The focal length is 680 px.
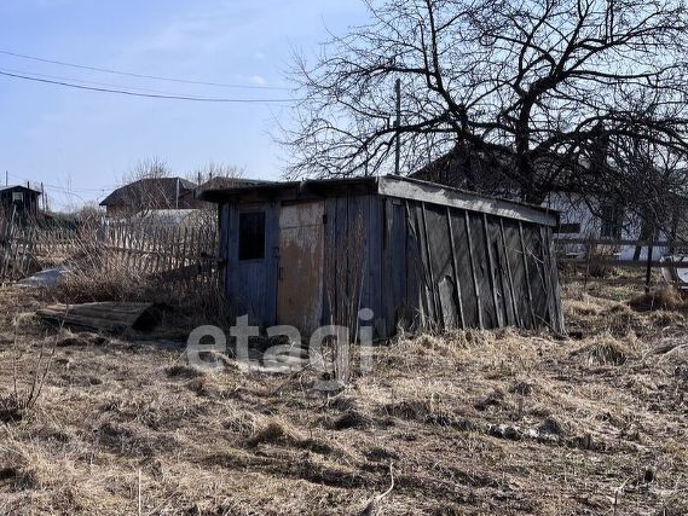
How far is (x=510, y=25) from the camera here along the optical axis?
14.9 meters

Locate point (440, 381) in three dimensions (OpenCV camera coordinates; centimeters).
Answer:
(88, 114, 638)

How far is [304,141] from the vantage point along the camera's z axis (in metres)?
15.7

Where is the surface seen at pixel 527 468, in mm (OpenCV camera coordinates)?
(1059, 1223, 4069)

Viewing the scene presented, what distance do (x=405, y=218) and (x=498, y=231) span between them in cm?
224

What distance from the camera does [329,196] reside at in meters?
8.81

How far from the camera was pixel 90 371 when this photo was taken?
6504 mm

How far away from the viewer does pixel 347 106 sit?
611 inches

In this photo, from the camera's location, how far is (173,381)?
20.1ft

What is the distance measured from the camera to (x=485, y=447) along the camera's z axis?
14.6 feet

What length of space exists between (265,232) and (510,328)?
385 centimetres

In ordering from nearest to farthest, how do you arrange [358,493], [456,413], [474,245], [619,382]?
1. [358,493]
2. [456,413]
3. [619,382]
4. [474,245]

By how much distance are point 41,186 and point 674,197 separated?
36679 millimetres

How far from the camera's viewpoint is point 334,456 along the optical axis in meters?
4.14

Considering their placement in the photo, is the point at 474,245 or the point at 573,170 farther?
the point at 573,170

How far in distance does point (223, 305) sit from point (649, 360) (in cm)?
560

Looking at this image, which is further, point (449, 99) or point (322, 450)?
point (449, 99)

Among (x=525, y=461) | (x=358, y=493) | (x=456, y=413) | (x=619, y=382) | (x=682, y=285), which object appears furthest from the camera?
(x=682, y=285)

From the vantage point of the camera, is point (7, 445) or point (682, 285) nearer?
point (7, 445)

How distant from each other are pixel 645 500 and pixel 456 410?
5.81ft

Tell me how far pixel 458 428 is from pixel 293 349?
11.4ft

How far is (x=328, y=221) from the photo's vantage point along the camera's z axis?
883 cm

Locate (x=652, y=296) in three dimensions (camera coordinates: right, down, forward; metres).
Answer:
(5.64, 0.71, 13.04)
